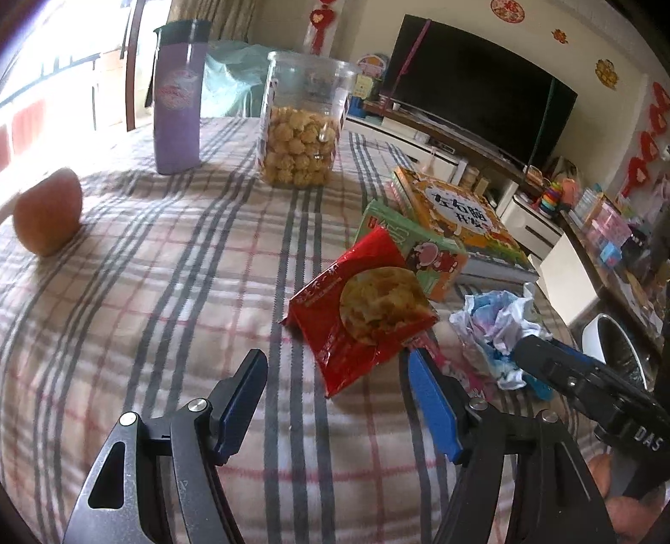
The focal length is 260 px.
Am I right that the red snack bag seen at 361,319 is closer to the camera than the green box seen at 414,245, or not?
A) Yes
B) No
A)
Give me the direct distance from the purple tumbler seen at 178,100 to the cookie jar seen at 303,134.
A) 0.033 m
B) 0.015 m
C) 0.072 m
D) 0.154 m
D)
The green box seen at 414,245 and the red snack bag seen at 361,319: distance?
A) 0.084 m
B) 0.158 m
A)
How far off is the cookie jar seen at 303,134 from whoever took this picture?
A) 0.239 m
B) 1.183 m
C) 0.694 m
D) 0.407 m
A)
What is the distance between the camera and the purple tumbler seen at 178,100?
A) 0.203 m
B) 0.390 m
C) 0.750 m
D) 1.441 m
A)
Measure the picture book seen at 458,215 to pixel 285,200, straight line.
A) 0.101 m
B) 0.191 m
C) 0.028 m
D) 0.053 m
B)
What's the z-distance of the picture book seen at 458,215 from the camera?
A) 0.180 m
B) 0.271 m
B)
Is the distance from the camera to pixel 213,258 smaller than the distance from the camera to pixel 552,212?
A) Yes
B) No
A)
